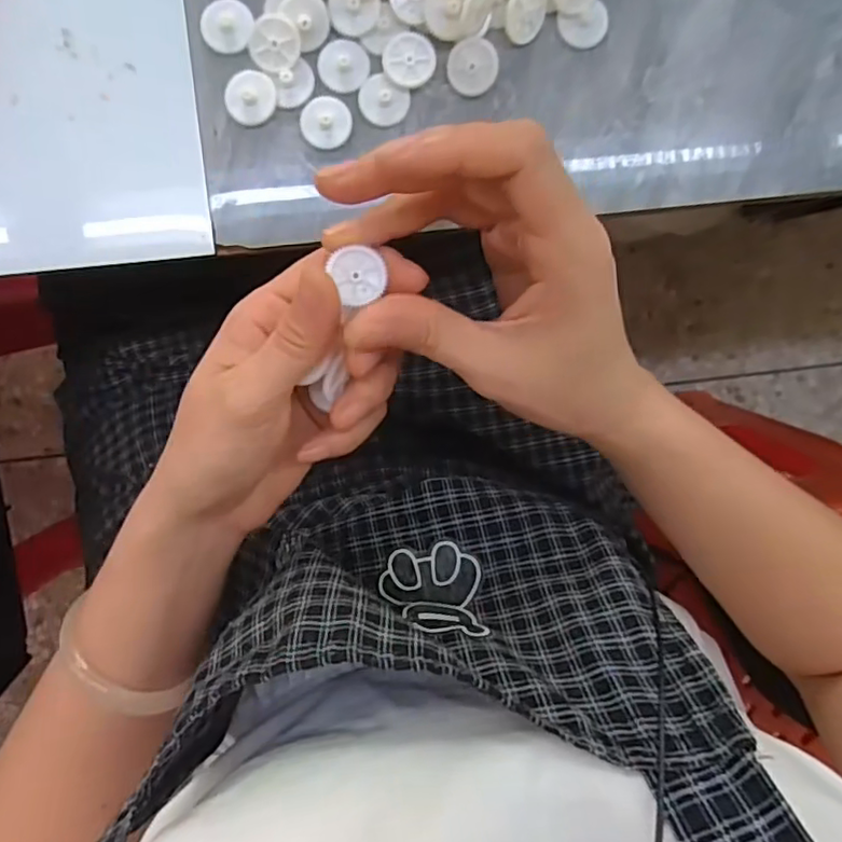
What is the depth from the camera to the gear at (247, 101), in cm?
26.8
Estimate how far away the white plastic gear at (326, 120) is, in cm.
27.0
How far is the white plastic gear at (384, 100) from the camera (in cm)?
27.0
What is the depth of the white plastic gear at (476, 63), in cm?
27.0
